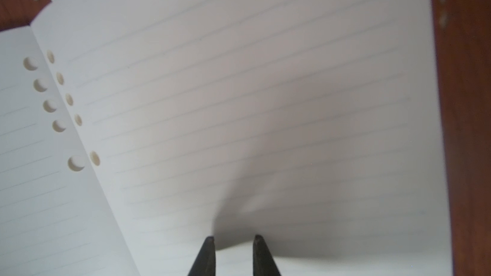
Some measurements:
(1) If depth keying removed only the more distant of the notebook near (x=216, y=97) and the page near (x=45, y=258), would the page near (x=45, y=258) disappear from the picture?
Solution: yes
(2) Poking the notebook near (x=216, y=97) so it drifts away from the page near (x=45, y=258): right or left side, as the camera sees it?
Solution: left
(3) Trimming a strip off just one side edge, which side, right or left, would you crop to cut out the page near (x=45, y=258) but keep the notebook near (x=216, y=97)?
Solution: left
